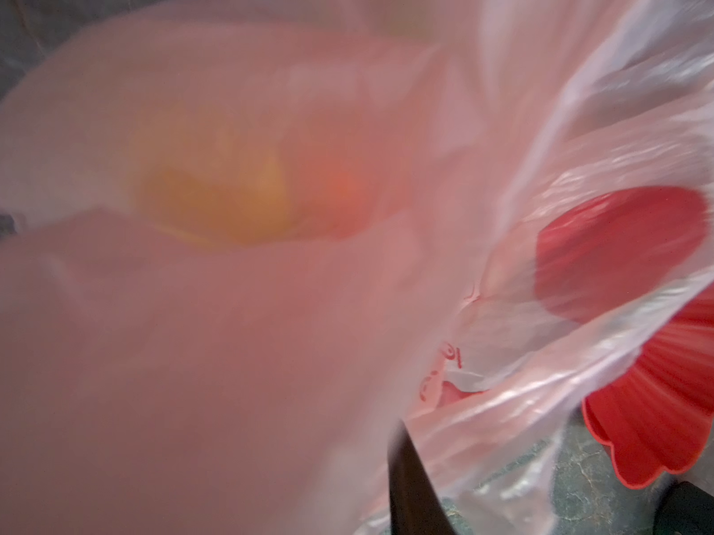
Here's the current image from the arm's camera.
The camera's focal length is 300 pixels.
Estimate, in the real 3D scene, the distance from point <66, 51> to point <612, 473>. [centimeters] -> 54.2 cm
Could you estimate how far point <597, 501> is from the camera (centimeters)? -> 31.2 cm
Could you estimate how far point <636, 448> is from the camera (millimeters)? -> 278 mm
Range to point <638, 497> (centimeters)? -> 33.9 cm
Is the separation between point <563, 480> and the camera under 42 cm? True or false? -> true
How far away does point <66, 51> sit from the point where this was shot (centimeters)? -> 14.3 cm
